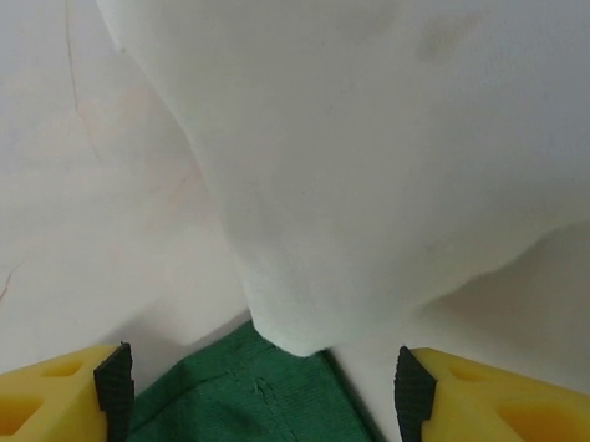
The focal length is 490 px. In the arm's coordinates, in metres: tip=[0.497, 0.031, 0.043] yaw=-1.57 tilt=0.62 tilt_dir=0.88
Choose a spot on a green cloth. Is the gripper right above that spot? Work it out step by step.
Green cloth: at (248, 416)
Going straight down, the gripper lands at: (304, 338)
Error right in the image ≈ -0.018 m
Error up in the image ≈ -0.026 m
Image right, in the arm's axes = (cos(yaw), sin(yaw)) = (cos(-1.57), sin(-1.57)) = (0.001, -1.000)
Image up, in the arm's axes = (-sin(yaw), cos(yaw)) = (1.000, 0.001)
Move = error right × image right + error up × image up = -0.018 × (0.001, -1.000) + (-0.026) × (1.000, 0.001) = (-0.026, 0.018) m
Goal = tip + move = (0.497, 0.031) + (-0.026, 0.018) = (0.471, 0.049) m
Length of the move = √((-0.026)² + 0.018²) = 0.032 m
Lined up (within 0.02 m)? 0.032 ≥ 0.02, so no
